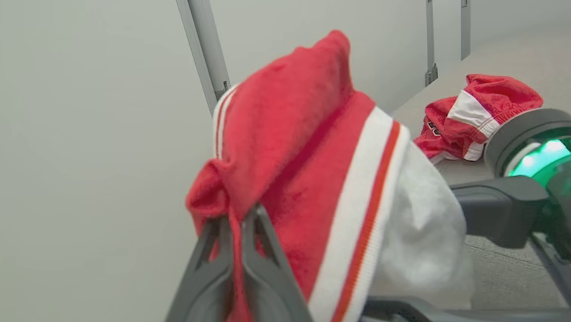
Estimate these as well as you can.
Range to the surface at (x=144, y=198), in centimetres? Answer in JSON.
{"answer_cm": 61.7}
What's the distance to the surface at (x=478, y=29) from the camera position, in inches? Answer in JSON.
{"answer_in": 61.5}
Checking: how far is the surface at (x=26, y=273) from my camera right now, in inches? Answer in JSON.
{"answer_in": 18.6}
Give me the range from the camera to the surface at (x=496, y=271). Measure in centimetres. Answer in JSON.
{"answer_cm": 39.7}
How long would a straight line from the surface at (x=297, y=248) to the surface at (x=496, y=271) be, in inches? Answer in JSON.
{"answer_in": 15.0}
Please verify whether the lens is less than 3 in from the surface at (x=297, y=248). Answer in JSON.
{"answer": false}
